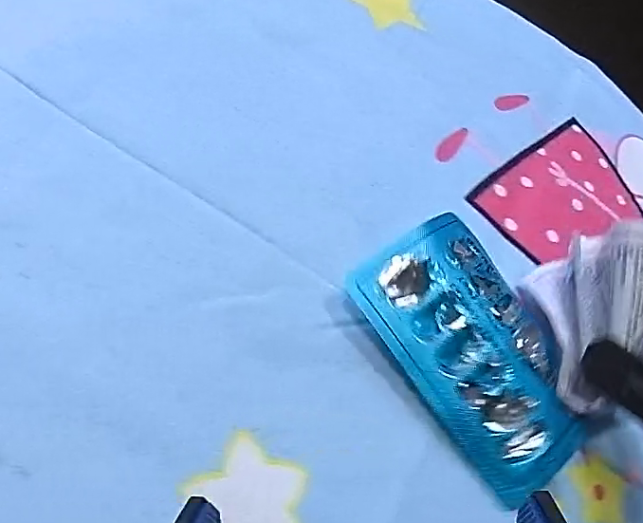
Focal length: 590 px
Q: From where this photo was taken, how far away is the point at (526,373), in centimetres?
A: ~19.3 cm.
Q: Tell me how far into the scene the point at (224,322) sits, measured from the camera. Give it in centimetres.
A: ~18.1 cm.
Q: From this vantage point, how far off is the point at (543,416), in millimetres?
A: ~189 mm.
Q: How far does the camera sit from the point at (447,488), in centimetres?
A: ~17.6 cm.
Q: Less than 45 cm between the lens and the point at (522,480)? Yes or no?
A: Yes.
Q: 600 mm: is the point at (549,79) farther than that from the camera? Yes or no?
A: No.
